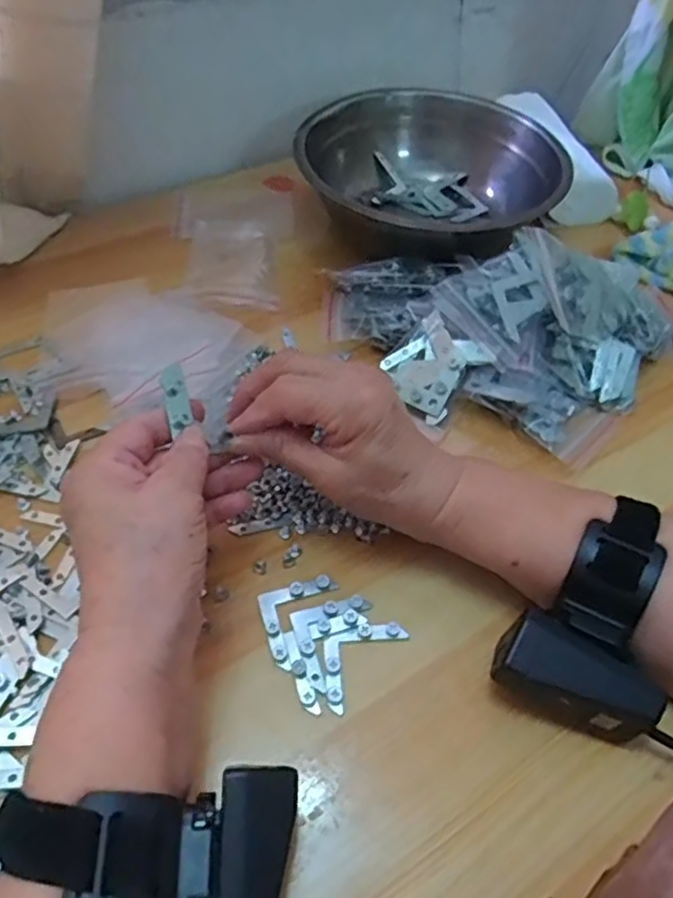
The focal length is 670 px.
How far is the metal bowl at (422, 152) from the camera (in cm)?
53.8
